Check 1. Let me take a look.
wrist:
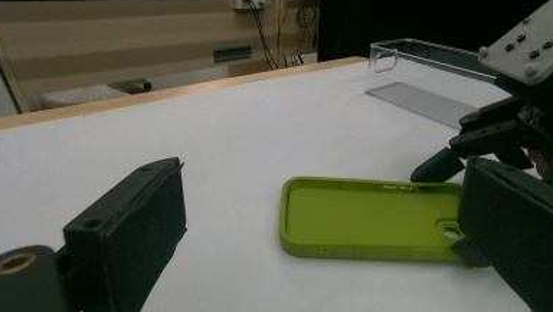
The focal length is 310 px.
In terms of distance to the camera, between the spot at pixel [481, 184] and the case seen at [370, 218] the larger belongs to the case seen at [370, 218].
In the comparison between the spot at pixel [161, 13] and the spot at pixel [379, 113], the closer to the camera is the spot at pixel [379, 113].
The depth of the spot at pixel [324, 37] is 1554 mm.
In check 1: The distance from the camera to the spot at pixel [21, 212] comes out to 236 mm.
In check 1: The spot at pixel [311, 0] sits 1701 mm from the camera.
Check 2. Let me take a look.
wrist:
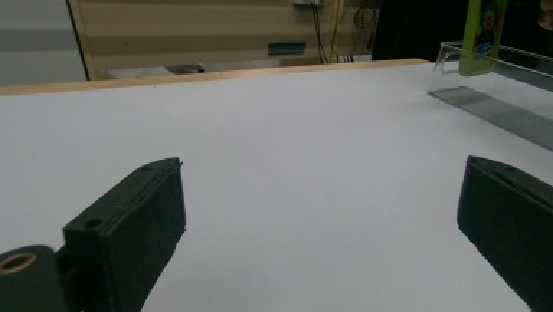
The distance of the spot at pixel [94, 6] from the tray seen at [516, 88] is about 1369 mm.
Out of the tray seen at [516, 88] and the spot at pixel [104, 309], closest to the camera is the spot at pixel [104, 309].
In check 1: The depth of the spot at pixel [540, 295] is 65 mm.
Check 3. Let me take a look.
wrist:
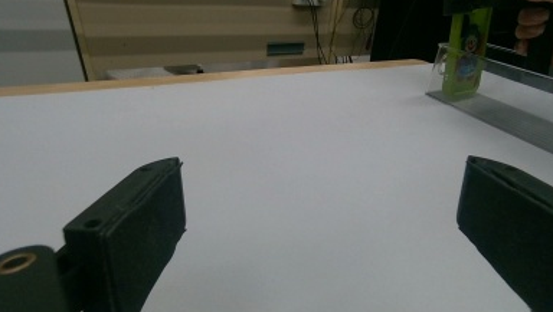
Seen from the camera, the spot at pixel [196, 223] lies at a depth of 206 mm.
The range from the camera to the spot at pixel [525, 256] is 69 mm.
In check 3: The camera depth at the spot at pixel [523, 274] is 69 mm.
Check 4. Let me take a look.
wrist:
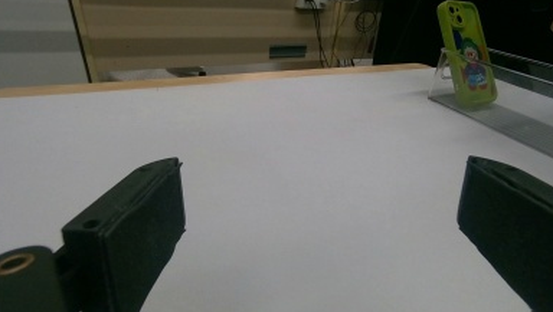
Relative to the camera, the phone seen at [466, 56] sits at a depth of 395 mm.
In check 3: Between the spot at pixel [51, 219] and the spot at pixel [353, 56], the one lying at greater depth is the spot at pixel [353, 56].
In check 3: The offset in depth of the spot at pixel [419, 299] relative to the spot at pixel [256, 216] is -48 mm.
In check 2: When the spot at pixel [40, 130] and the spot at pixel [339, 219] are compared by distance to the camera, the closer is the spot at pixel [339, 219].
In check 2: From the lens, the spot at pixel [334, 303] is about 161 mm away.
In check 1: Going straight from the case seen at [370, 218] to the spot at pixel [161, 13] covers 1388 mm.
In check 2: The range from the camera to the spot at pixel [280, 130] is 324 mm.
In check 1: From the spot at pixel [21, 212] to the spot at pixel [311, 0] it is 1763 mm.
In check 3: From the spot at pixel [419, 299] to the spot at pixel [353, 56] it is 1795 mm.
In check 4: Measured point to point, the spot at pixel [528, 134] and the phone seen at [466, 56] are 124 mm apart.
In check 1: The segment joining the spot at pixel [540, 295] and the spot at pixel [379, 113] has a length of 369 mm.
